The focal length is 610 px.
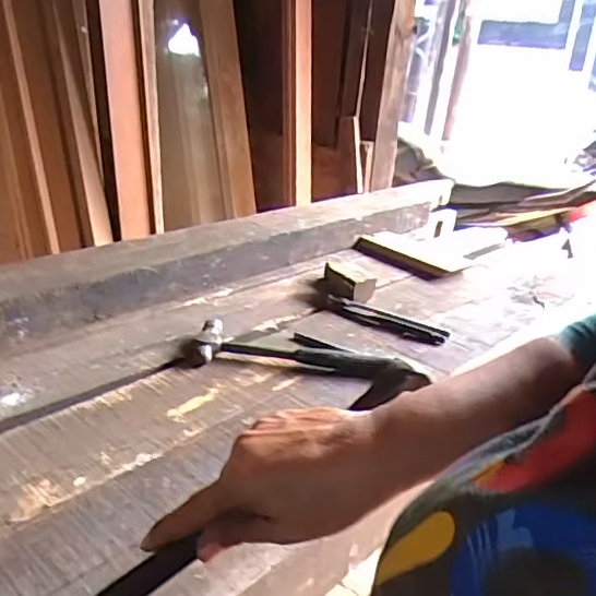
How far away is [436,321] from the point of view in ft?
3.56

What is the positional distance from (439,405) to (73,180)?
0.90 m

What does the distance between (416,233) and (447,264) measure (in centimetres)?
13.9

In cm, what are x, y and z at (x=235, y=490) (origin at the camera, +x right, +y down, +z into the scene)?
(-3.5, 10.8, 34.5)

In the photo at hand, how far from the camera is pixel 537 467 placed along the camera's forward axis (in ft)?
0.74

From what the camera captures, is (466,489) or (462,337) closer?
(466,489)

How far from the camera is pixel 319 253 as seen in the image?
1300 mm

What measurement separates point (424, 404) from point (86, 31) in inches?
35.60

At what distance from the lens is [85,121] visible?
3.448 feet

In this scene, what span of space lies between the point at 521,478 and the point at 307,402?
604mm

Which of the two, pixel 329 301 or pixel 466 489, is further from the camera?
pixel 329 301

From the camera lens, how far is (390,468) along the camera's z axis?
344 mm

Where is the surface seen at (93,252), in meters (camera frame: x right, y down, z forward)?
(-0.351, -0.078, 1.052)

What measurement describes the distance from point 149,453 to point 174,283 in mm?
393

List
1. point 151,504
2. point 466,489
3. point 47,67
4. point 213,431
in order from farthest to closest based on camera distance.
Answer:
point 47,67
point 213,431
point 151,504
point 466,489

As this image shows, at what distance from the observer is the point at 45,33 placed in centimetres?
100.4

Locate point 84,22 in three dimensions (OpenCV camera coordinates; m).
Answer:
(-0.345, -0.445, 0.992)

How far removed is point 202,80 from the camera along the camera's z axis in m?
1.60

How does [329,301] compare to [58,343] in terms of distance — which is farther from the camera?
[329,301]

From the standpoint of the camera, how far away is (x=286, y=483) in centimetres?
34.5

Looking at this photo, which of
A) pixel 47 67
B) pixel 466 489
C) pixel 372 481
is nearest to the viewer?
pixel 466 489

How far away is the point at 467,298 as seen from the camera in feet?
3.95

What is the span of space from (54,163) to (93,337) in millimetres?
358
